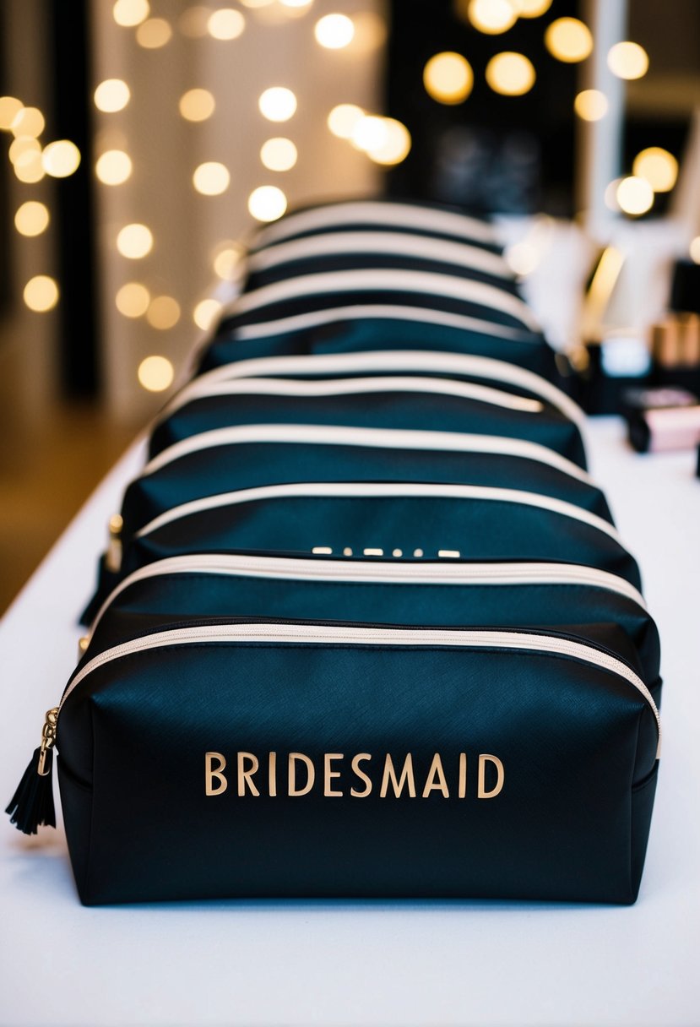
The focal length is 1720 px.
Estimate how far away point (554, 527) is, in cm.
72.6
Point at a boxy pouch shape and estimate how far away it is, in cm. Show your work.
Pixel: (356, 766)
Edge pixels: (61, 762), (652, 766)
Span in the image = sqrt((652 - 61)**2 + (766 - 762)**2) = 591 px
Physical span ~ 21.3 cm
Depth = focal length * physical span / span in the image = 1720 * 21.3 / 591 = 62.0 cm
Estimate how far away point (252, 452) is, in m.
0.784
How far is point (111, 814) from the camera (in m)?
0.623
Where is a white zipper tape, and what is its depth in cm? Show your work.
Pixel: (371, 640)
Edge pixels: (95, 656), (642, 681)
Span in the image = sqrt((642 - 95)**2 + (681 - 656)**2) = 548 px
Physical span ~ 20.0 cm
Depth = focal length * physical span / span in the image = 1720 * 20.0 / 548 = 62.8 cm
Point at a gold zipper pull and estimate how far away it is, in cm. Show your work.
Pixel: (47, 742)
Edge pixels: (53, 707), (55, 825)
Span in the image = sqrt((55 - 53)**2 + (825 - 707)**2) = 118 px
Physical span ~ 4.5 cm
Depth = focal length * physical span / span in the image = 1720 * 4.5 / 118 = 65.6 cm
